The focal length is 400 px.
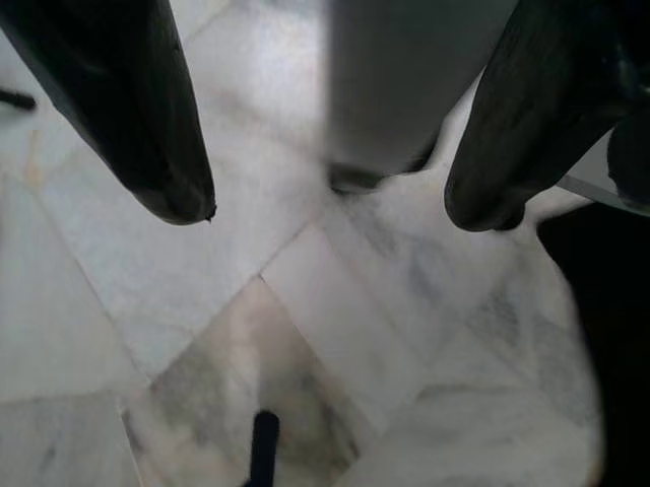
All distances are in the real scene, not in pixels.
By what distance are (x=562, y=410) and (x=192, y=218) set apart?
683 millimetres

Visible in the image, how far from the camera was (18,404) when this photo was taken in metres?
0.57

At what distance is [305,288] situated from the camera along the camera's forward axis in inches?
23.63

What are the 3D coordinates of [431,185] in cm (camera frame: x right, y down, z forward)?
(16.1, -10.0, 61.6)

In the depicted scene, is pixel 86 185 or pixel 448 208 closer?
pixel 448 208

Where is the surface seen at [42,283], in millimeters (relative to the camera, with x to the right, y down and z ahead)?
(-415, 48, 588)

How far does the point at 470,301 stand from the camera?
607 millimetres

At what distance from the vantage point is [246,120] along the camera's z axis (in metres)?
0.61

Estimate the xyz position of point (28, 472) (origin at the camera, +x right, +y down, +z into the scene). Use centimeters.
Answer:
(-42.0, 31.3, 57.0)

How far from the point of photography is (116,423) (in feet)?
1.90

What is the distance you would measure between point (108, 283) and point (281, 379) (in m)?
0.29

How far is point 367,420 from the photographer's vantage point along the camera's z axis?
1.951ft

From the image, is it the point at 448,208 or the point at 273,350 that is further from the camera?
the point at 273,350

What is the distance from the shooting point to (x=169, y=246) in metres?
0.60

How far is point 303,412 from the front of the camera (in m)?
0.59

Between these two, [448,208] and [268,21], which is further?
[268,21]

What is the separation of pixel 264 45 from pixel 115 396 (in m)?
0.57

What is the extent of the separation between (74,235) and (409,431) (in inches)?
22.58

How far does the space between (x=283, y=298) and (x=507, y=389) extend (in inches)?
14.16

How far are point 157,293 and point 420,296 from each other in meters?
0.39

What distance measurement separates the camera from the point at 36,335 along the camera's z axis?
1.908 feet
